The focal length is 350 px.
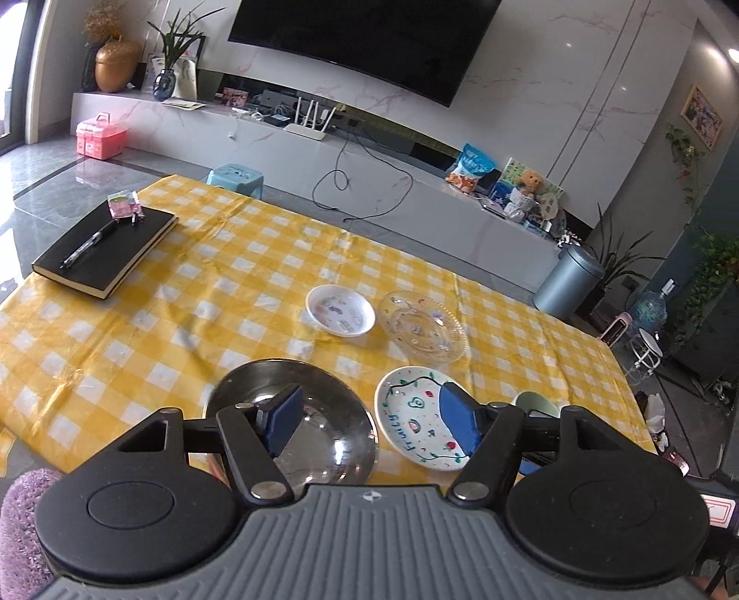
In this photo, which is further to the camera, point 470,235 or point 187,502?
point 470,235

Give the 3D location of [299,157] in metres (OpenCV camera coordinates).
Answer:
(-0.336, -0.711, 1.495)

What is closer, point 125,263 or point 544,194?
point 125,263

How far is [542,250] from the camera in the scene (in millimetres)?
1696

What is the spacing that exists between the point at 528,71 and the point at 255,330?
1.825m

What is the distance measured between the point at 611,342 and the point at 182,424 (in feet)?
7.173

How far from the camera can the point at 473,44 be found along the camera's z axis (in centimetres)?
120.9

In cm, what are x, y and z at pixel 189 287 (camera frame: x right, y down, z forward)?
(-23.5, -2.7, 40.4)

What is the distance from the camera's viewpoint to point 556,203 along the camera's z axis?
170.2 cm

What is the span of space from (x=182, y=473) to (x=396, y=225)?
1690mm

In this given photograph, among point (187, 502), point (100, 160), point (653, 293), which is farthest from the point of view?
point (653, 293)

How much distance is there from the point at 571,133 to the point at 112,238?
2039 mm

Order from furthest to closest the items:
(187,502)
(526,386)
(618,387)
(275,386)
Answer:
(618,387) → (526,386) → (275,386) → (187,502)

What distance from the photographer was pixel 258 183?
131.6cm

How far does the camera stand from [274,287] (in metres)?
0.467

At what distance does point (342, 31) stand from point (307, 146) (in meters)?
0.617

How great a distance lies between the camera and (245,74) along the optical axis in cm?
145.7

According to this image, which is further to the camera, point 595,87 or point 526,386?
point 595,87

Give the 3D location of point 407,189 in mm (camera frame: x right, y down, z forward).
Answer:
(173, -566, 1569)

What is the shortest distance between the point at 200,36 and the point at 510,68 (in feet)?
5.453

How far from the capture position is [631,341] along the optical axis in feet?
6.059

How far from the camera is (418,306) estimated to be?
552mm

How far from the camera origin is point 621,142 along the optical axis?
144.7 centimetres
